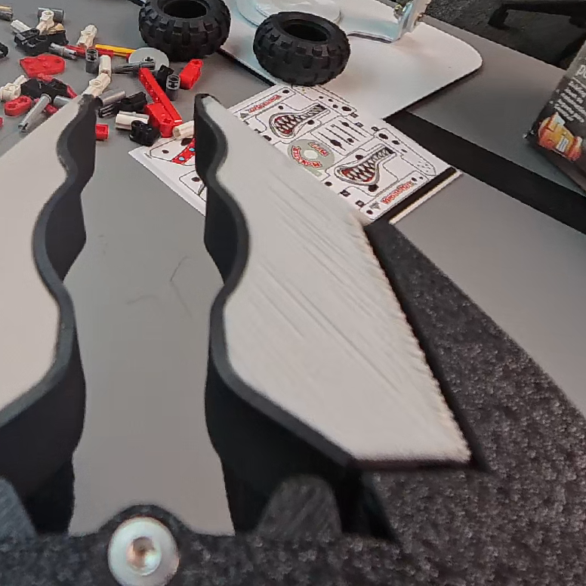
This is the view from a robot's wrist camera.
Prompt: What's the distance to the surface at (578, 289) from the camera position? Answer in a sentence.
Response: Along the camera's viewing axis, the surface at (578, 289) is 11.8in out.

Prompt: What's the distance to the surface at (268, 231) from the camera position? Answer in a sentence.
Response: Along the camera's viewing axis, the surface at (268, 231) is 3.8in out.

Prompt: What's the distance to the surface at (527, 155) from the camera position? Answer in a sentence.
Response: Along the camera's viewing axis, the surface at (527, 155) is 14.3in out.

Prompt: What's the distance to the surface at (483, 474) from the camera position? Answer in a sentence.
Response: Along the camera's viewing axis, the surface at (483, 474) is 2.9in out.

